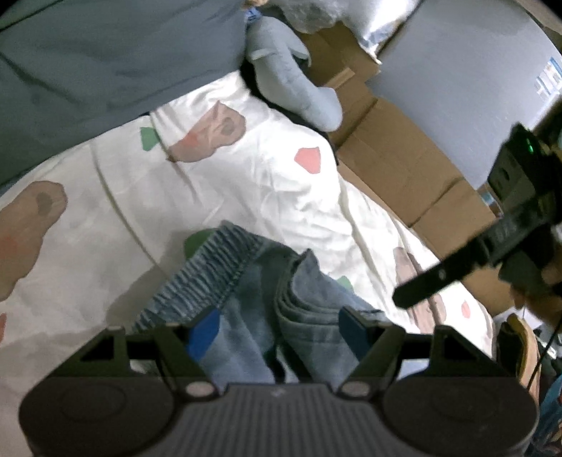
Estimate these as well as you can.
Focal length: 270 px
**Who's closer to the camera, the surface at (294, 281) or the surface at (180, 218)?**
surface at (294, 281)

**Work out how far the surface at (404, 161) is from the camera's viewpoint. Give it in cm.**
60.3

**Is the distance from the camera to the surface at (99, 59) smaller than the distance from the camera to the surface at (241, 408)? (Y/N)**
N

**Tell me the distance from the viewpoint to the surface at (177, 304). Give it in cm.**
17.3

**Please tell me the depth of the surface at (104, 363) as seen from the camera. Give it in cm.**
6.0

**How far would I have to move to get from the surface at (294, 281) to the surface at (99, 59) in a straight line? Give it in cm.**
33.9

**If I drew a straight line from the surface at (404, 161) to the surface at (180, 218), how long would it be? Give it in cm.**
54.6

